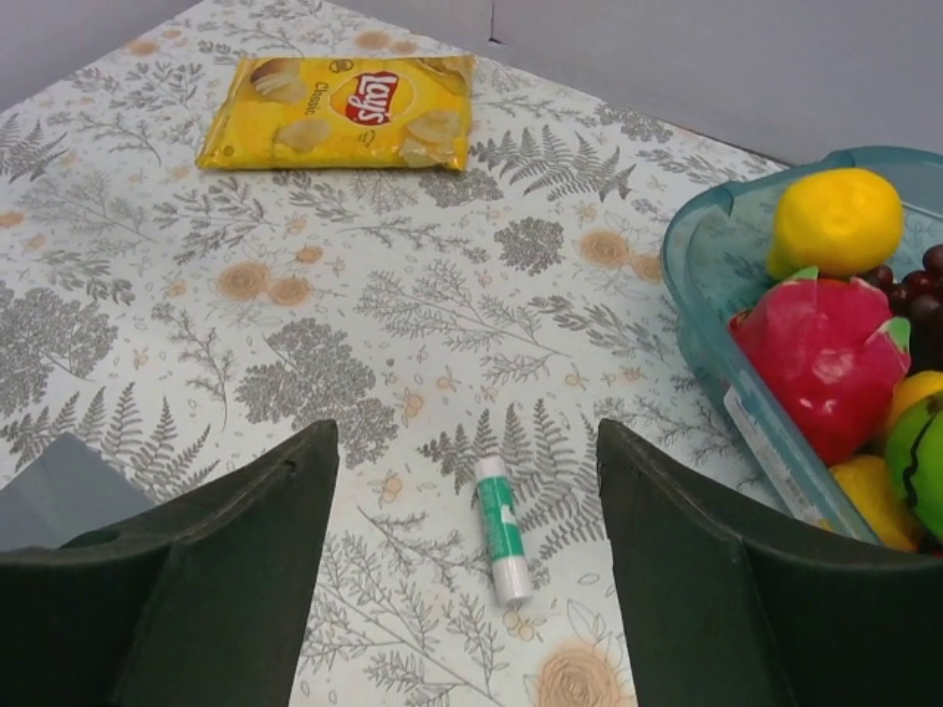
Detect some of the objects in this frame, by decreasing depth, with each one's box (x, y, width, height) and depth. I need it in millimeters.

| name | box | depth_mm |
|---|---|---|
| yellow chip bag | [196, 54, 278, 117] | 534 |
| teal plastic basket | [662, 146, 281, 398] | 396 |
| gray flat square | [0, 435, 155, 116] | 362 |
| yellow fruit | [766, 168, 139, 112] | 353 |
| green and white marker | [474, 457, 59, 151] | 316 |
| yellow fruit | [878, 371, 65, 74] | 316 |
| red dragon fruit | [729, 268, 182, 197] | 305 |
| yellow fruit | [831, 455, 93, 97] | 300 |

